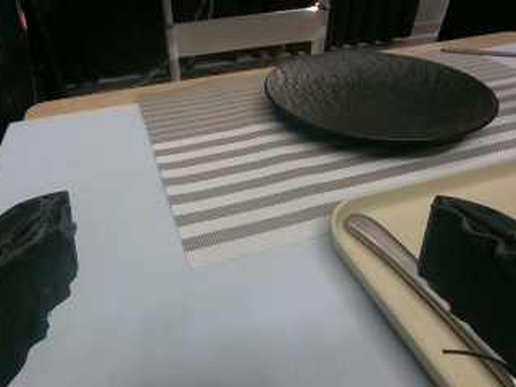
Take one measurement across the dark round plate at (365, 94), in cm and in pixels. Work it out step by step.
True size ≈ 20.0 cm
Edges: (267, 79), (495, 115)
Apparent size = √((495 − 267)² + (115 − 79)²) = 231 px
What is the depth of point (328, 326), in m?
0.17
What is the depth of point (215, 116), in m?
0.35
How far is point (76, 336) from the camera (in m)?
0.18
